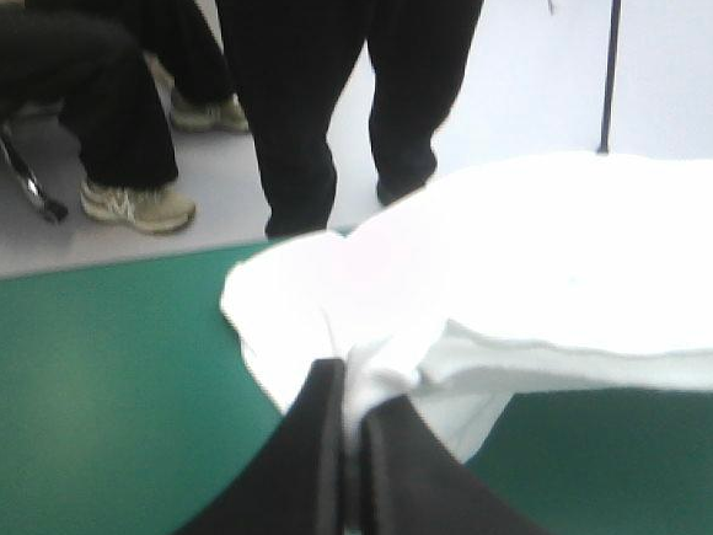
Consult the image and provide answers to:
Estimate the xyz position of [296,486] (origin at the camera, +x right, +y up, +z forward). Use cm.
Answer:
(-0.7, -2.6, 7.5)

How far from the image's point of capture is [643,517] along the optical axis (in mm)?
377

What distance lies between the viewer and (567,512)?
0.379m

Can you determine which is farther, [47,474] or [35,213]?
[35,213]

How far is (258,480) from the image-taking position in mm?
76

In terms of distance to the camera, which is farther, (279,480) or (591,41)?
(591,41)

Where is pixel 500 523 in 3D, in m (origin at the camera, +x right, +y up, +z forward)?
(0.016, -0.028, 0.068)

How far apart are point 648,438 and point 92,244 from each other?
1.314 meters

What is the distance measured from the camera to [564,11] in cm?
183.2

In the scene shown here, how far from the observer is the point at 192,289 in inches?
18.32

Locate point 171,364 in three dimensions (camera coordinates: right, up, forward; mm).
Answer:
(-130, -68, 432)

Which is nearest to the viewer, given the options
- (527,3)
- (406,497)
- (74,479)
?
(406,497)

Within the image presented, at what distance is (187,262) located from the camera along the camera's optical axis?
0.479m

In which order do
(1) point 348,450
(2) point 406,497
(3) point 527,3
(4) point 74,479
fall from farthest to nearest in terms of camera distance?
(3) point 527,3 > (4) point 74,479 > (1) point 348,450 > (2) point 406,497

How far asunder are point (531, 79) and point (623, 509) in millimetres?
1483

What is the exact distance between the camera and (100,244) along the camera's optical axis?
4.679ft

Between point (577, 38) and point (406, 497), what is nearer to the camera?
point (406, 497)

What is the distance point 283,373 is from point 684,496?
26.0 centimetres

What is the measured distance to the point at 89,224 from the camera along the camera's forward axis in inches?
57.48

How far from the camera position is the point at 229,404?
41.5 cm

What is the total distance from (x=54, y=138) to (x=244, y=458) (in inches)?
60.66

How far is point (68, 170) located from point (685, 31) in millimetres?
1770
